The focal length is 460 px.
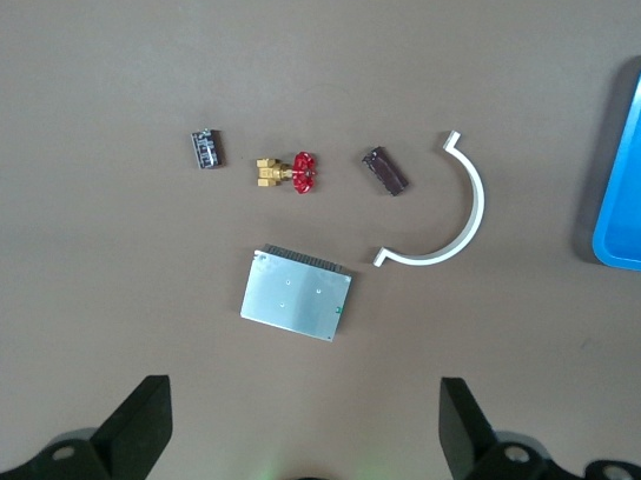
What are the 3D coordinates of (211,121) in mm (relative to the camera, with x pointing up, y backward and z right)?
(154, -594, -141)

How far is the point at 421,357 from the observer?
0.656 metres

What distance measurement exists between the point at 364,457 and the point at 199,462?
0.860 feet

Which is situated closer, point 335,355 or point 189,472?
point 335,355

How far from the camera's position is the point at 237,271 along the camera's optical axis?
645 millimetres

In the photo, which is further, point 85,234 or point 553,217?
point 85,234

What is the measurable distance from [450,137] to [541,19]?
0.174 meters

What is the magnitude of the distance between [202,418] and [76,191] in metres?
0.384

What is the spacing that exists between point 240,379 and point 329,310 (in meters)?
0.192

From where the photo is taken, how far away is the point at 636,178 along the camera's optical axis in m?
0.566

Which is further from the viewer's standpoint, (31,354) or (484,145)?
(31,354)

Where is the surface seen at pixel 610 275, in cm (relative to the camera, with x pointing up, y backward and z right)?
(-4.9, -60.3, 39.3)

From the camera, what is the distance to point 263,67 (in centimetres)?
57.1

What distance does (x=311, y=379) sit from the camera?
0.680 meters

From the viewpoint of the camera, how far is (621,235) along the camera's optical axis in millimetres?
586

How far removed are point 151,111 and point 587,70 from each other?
21.68 inches

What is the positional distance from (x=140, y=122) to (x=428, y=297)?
0.452 m

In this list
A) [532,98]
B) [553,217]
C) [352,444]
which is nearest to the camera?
[532,98]

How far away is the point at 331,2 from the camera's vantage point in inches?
21.42

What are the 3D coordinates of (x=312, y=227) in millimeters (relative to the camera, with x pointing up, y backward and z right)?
(17, -620, -10)

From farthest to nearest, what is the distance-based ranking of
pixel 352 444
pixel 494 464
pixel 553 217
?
1. pixel 352 444
2. pixel 553 217
3. pixel 494 464

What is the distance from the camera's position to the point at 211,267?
647 mm

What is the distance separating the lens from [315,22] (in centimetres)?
55.2
